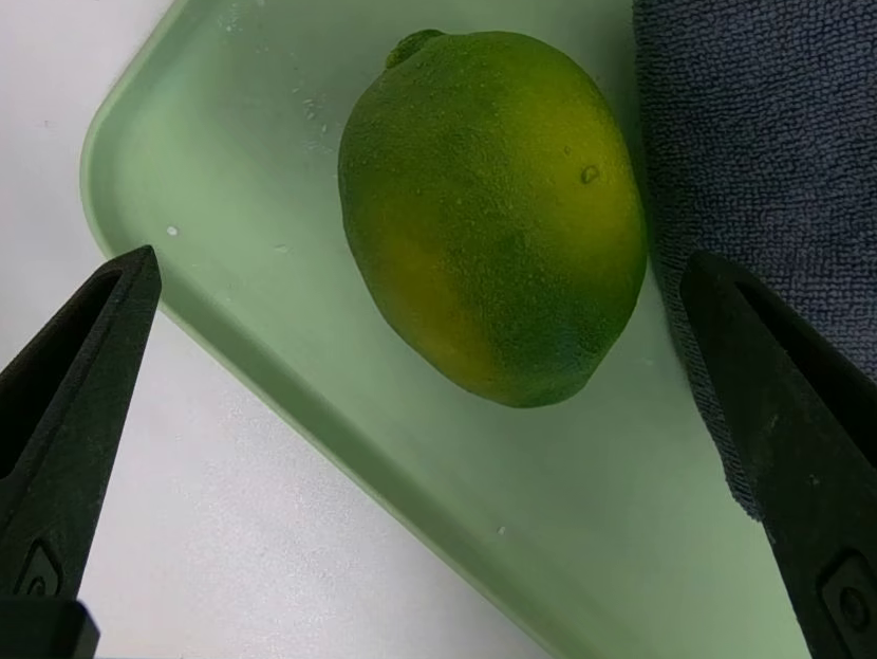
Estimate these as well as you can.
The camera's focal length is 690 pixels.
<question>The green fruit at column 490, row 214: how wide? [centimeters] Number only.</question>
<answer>5.7</answer>
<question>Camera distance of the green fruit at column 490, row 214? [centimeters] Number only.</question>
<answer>12.5</answer>
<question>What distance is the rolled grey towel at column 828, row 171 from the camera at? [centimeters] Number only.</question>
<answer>13.3</answer>
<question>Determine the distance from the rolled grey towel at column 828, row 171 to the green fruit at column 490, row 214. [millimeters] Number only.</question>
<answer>69</answer>
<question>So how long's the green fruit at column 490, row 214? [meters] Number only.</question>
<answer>0.080</answer>
